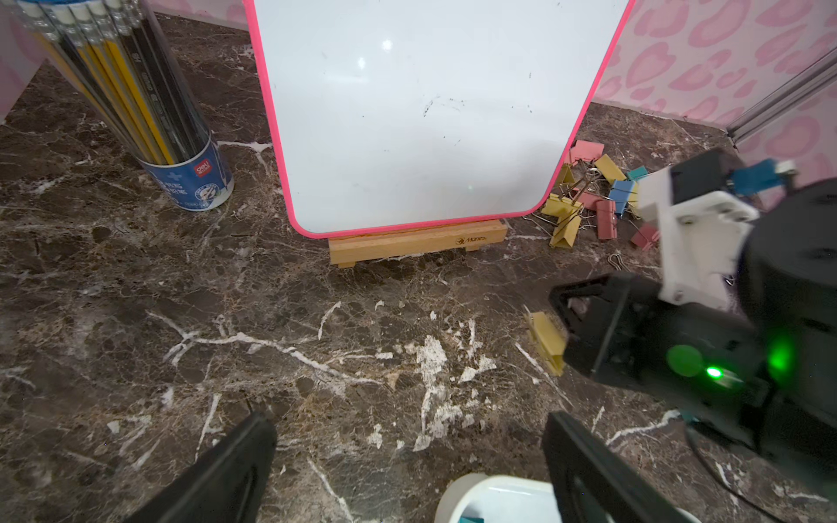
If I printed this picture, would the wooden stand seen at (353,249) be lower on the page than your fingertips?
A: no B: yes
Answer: A
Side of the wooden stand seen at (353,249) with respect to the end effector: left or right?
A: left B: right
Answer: A
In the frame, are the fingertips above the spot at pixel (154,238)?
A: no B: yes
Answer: A
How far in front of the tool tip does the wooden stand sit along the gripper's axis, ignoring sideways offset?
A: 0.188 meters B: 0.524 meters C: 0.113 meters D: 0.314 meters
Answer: A
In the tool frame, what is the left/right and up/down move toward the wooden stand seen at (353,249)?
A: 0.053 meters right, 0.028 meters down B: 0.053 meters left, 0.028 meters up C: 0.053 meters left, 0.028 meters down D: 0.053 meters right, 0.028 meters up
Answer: C
